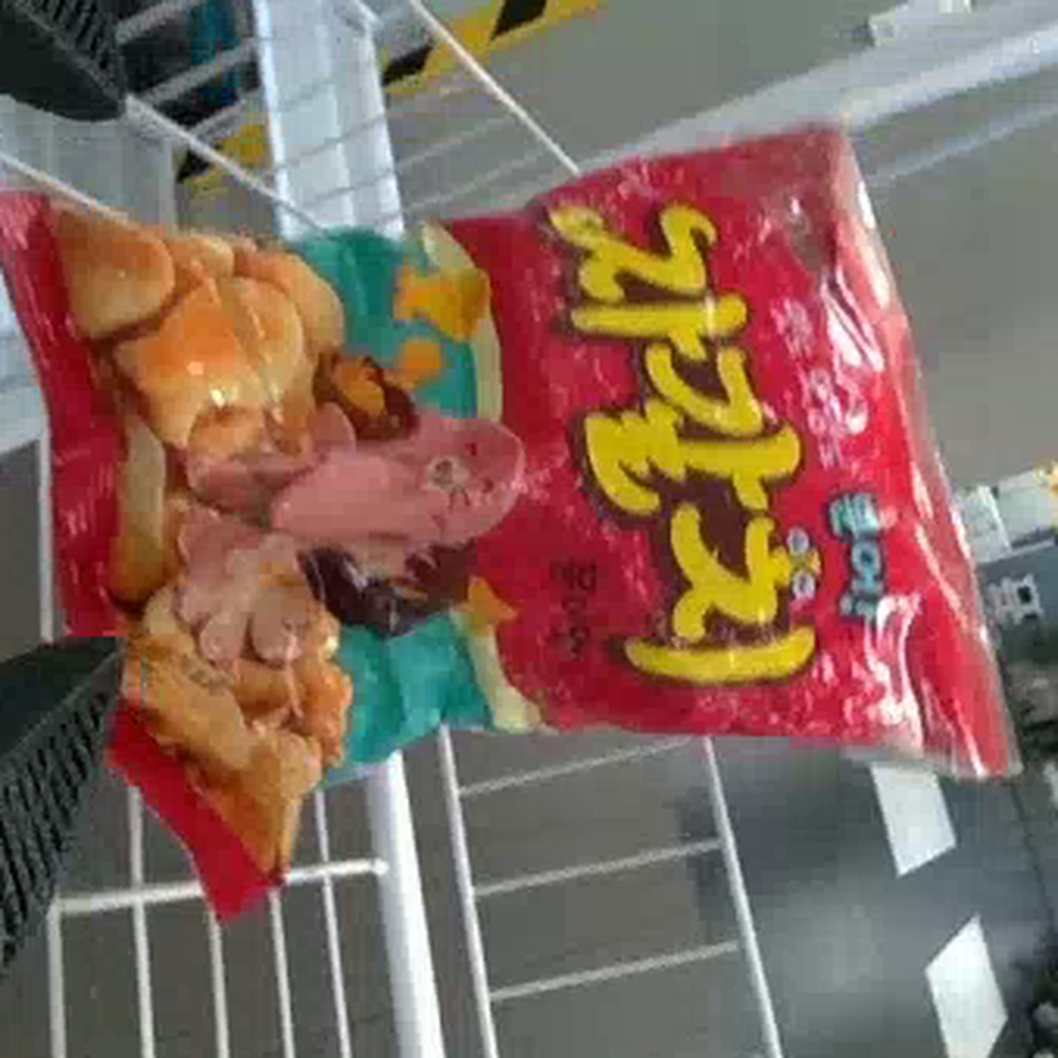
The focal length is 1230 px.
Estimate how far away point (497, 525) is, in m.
0.257
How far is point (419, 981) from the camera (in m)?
0.334
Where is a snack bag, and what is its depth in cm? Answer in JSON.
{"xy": [572, 463], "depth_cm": 26.1}
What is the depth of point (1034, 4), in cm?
34.3
